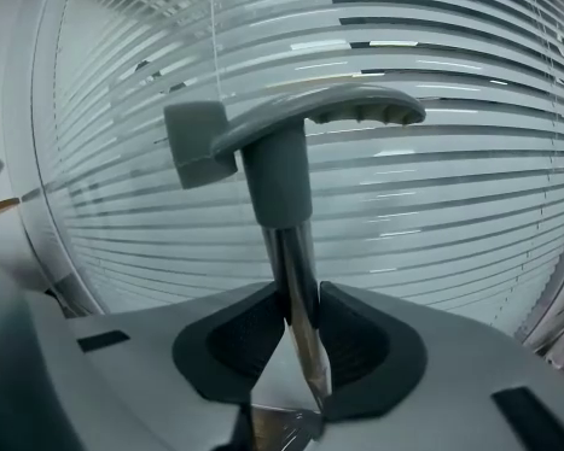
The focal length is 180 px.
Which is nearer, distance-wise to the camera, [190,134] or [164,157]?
[190,134]

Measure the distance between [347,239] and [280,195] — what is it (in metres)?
0.100

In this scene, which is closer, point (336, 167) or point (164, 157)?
point (336, 167)

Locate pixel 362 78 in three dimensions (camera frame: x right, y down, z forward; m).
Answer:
(0.053, -0.098, 0.091)

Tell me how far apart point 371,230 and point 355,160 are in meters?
0.060

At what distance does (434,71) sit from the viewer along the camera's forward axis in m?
0.074

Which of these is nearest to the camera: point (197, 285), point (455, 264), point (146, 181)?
point (455, 264)

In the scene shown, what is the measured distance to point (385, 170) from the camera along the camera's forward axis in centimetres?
11.6

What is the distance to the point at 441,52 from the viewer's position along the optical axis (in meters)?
0.064

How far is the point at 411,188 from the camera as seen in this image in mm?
118

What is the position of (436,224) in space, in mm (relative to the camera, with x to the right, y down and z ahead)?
(132, 4, 125)

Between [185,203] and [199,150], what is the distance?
0.127 m

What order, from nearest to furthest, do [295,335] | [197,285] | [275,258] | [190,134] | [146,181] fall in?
1. [190,134]
2. [275,258]
3. [295,335]
4. [146,181]
5. [197,285]

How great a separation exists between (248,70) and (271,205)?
0.365 ft

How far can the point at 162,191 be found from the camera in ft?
0.555

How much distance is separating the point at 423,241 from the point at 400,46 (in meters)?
0.160

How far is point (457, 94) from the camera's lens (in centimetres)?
7.6

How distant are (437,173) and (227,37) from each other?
7.69 inches

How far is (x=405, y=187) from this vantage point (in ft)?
0.388

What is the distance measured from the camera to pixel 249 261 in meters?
0.182

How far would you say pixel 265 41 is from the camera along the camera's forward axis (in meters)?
0.092

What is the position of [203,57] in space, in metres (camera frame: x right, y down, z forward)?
(-0.067, -0.129, 0.104)

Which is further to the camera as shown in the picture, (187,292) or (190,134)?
(187,292)
